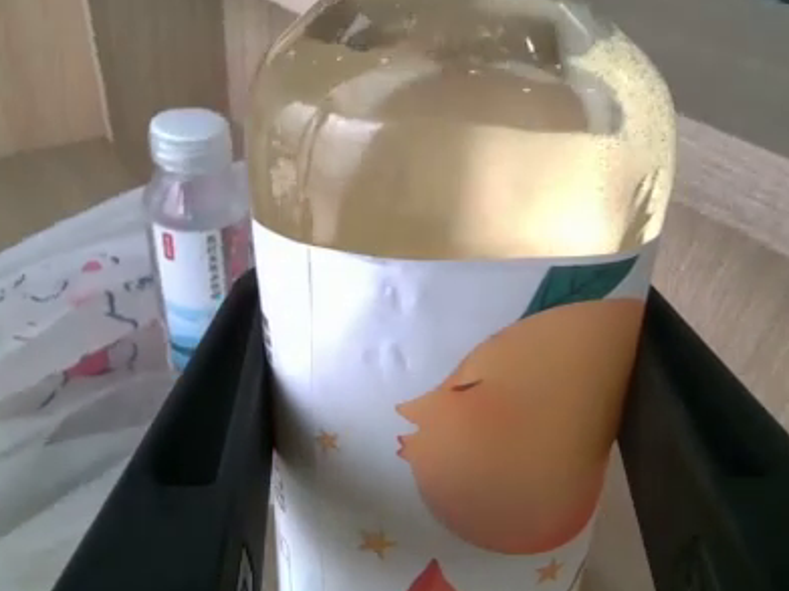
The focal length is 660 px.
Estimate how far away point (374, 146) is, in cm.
7.8
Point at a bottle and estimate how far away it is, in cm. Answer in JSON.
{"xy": [461, 124], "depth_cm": 7.7}
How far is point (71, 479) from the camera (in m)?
0.382
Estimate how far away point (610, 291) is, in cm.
8.6
